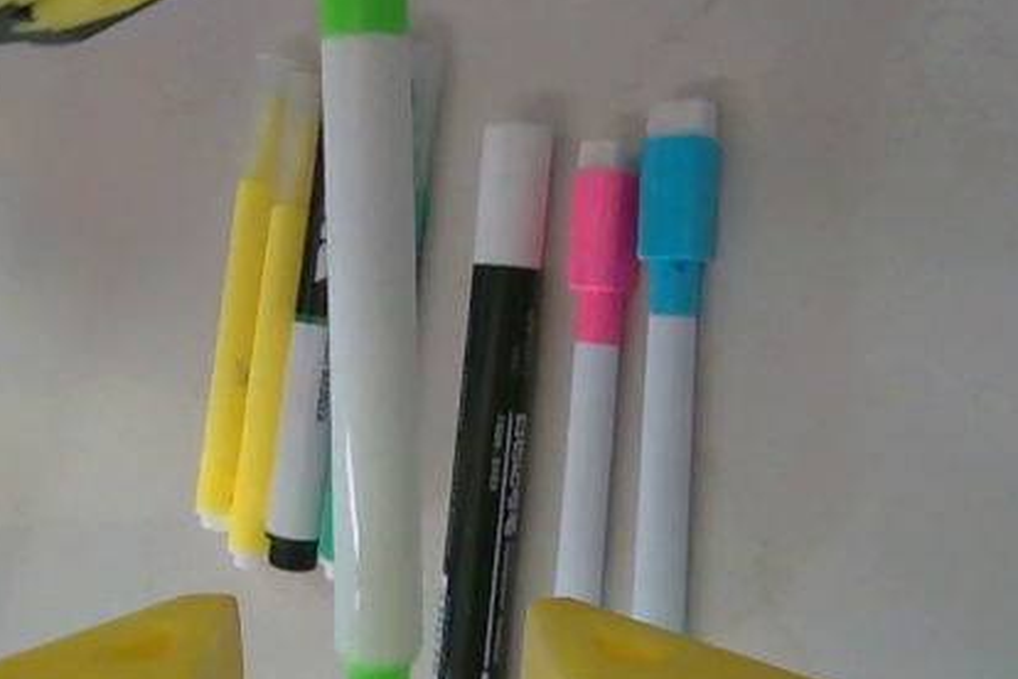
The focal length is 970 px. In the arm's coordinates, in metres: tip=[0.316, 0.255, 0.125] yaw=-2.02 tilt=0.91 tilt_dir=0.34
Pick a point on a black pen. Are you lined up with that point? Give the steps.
Black pen: at (485, 493)
Spot straight below the gripper: (791, 536)
Offset right in the image ≈ -0.060 m
Offset up in the image ≈ 0.005 m
Image right, in the arm's axes = (cos(yaw), sin(yaw)) = (cos(-2.02), sin(-2.02)) = (-0.434, -0.901)
Image up, in the arm's axes = (-sin(yaw), cos(yaw)) = (0.901, -0.434)
Move = offset right × image right + offset up × image up = -0.060 × (-0.434, -0.901) + 0.005 × (0.901, -0.434) = (0.031, 0.052) m
Target = tip + move = (0.316, 0.255) + (0.031, 0.052) = (0.347, 0.307) m
Distance to move = √(0.031² + 0.052²) = 0.061 m
Lined up (within 0.02 m)? 0.061 ≥ 0.02, so no
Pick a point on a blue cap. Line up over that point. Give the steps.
Blue cap: at (674, 198)
Spot straight below the gripper: (791, 536)
Offset right in the image ≈ -0.016 m
Offset up in the image ≈ 0.063 m
Image right, in the arm's axes = (cos(yaw), sin(yaw)) = (cos(-2.02), sin(-2.02)) = (-0.434, -0.901)
Image up, in the arm's axes = (-sin(yaw), cos(yaw)) = (0.901, -0.434)
Move = offset right × image right + offset up × image up = -0.016 × (-0.434, -0.901) + 0.063 × (0.901, -0.434) = (0.064, -0.013) m
Target = tip + move = (0.316, 0.255) + (0.064, -0.013) = (0.380, 0.242) m
Distance to move = √(0.064² + (-0.013)²) = 0.065 m
Lined up before moving (within 0.02 m)? 0.065 ≥ 0.02, so no
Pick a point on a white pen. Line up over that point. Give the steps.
White pen: at (370, 321)
Spot straight below the gripper: (791, 536)
Offset right in the image ≈ 0.000 m
Offset up in the image ≈ 0.031 m
Image right, in the arm's axes = (cos(yaw), sin(yaw)) = (cos(-2.02), sin(-2.02)) = (-0.434, -0.901)
Image up, in the arm's axes = (-sin(yaw), cos(yaw)) = (0.901, -0.434)
Move = offset right × image right + offset up × image up = 0.000 × (-0.434, -0.901) + 0.031 × (0.901, -0.434) = (0.028, -0.013) m
Target = tip + move = (0.316, 0.255) + (0.028, -0.013) = (0.344, 0.242) m
Distance to move = √(0.028² + (-0.013)²) = 0.031 m
Lined up before moving (within 0.02 m)? 0.031 ≥ 0.02, so no
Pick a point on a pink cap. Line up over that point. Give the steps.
Pink cap: at (603, 222)
Spot straight below the gripper: (791, 536)
Offset right in the image ≈ -0.030 m
Offset up in the image ≈ 0.060 m
Image right, in the arm's axes = (cos(yaw), sin(yaw)) = (cos(-2.02), sin(-2.02)) = (-0.434, -0.901)
Image up, in the arm's axes = (-sin(yaw), cos(yaw)) = (0.901, -0.434)
Move = offset right × image right + offset up × image up = -0.030 × (-0.434, -0.901) + 0.060 × (0.901, -0.434) = (0.067, 0.001) m
Target = tip + move = (0.316, 0.255) + (0.067, 0.001) = (0.383, 0.256) m
Distance to move = √(0.067² + 0.001²) = 0.067 m
Lined up before moving (within 0.02 m)? 0.067 ≥ 0.02, so no
